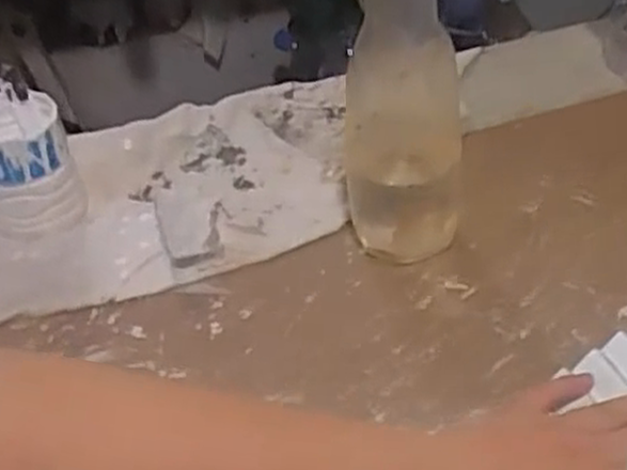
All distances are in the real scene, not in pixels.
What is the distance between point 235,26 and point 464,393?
4.500ft

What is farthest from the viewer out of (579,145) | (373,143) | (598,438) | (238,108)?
(238,108)

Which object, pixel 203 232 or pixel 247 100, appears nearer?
pixel 203 232

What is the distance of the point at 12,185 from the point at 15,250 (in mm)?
52

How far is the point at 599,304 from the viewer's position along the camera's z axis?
1.768 ft

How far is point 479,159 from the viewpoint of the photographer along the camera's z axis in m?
0.667

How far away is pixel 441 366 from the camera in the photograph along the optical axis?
0.516 metres

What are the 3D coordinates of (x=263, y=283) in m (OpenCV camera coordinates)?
(-0.033, 0.034, 0.590)

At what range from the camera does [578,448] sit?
39.6 centimetres

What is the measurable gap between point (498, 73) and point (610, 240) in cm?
23.9

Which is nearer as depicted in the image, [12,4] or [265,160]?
[265,160]

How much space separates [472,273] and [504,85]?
0.779 ft

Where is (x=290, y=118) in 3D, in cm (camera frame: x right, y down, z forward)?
(-1.8, -10.1, 73.8)

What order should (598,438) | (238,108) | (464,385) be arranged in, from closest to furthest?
(598,438) < (464,385) < (238,108)

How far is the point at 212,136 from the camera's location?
725mm

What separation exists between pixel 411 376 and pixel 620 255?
0.581 ft

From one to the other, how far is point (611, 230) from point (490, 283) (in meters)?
0.102

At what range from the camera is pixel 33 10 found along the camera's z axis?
1693mm

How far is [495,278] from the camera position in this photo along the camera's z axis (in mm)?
569

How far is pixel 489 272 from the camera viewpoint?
57.2 centimetres

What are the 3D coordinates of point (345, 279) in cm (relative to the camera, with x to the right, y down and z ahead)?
(2.3, 3.1, 58.2)

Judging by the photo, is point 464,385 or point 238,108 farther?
point 238,108

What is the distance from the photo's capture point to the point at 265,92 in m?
0.774
